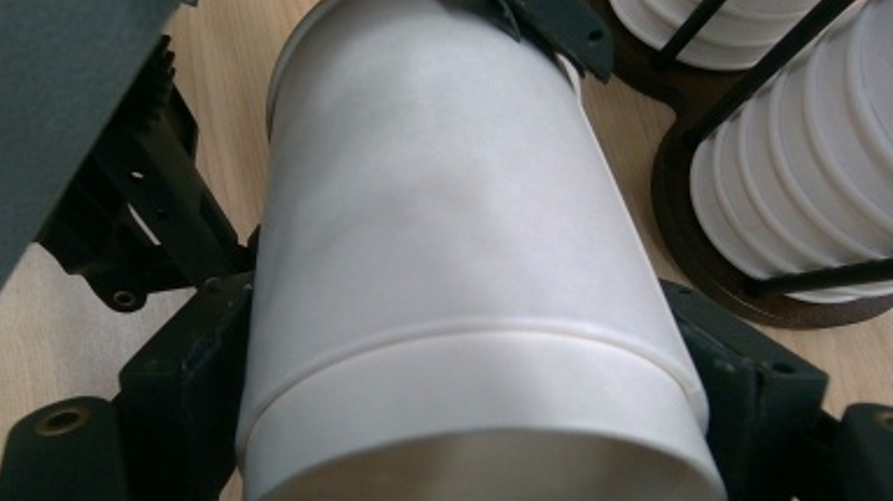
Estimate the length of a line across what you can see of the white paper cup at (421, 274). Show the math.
Actual span: about 5.2 cm
Endpoints: (257, 274), (651, 274)
Span in pixels = 651 - 257 = 394 px
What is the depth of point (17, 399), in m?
0.192
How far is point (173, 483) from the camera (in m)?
0.068
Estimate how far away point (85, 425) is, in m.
0.061
